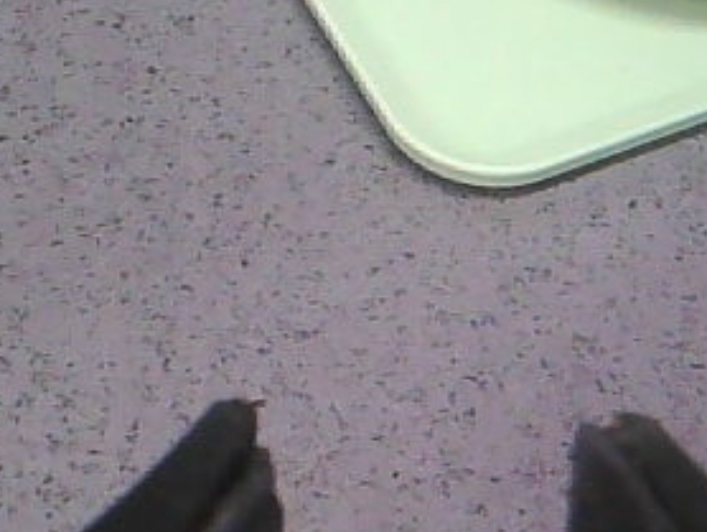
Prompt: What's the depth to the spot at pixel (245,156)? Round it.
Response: about 37 centimeters

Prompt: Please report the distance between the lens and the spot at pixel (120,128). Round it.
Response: about 37 centimeters

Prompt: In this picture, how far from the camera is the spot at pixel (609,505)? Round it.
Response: about 11 centimeters

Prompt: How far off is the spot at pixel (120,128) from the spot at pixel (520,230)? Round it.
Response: about 12 centimeters

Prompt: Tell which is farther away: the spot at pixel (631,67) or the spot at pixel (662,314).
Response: the spot at pixel (631,67)

